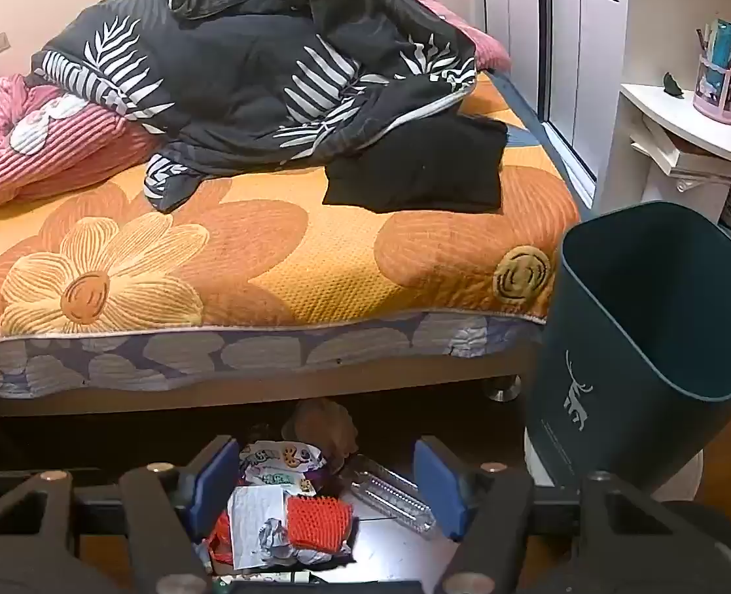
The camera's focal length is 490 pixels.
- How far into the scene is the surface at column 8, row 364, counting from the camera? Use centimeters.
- 58.3 centimeters
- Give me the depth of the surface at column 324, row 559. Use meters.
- 0.635 meters
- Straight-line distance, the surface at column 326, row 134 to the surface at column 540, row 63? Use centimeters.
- 91.8 centimeters
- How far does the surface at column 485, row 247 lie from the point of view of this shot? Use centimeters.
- 54.5 centimeters
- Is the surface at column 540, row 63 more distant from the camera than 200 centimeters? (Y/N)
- N
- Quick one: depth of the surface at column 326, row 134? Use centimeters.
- 67.0 centimeters
